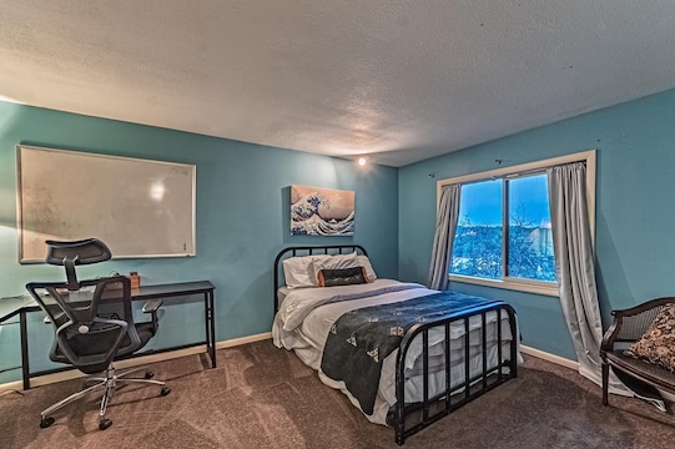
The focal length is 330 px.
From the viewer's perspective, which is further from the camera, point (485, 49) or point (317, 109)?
point (317, 109)

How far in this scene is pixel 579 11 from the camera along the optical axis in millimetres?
1698

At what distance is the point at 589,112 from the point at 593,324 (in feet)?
6.19

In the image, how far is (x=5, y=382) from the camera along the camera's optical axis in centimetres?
285

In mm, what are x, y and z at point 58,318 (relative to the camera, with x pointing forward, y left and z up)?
(2346, 1903, -646)

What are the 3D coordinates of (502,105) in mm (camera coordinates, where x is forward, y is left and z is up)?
(2808, -1407, 1013)

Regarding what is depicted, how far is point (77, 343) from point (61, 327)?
155 mm

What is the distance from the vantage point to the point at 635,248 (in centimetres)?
265

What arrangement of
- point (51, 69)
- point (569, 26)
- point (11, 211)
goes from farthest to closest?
point (11, 211) → point (51, 69) → point (569, 26)

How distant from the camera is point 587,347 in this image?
9.19 feet

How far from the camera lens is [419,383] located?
2308 millimetres

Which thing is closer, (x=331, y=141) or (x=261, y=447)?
(x=261, y=447)

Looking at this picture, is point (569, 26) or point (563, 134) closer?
point (569, 26)

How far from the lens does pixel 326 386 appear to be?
279cm

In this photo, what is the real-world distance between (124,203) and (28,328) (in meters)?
1.29

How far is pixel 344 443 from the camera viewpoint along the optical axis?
81.5 inches

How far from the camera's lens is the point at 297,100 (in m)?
2.75

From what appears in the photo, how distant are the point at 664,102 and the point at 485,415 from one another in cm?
276

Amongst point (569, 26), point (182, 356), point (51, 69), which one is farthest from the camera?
point (182, 356)

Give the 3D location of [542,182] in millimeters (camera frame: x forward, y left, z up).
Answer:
(3415, -2147, 436)

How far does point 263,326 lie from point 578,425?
3.11m

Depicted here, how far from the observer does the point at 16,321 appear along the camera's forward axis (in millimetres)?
2888

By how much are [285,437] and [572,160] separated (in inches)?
132
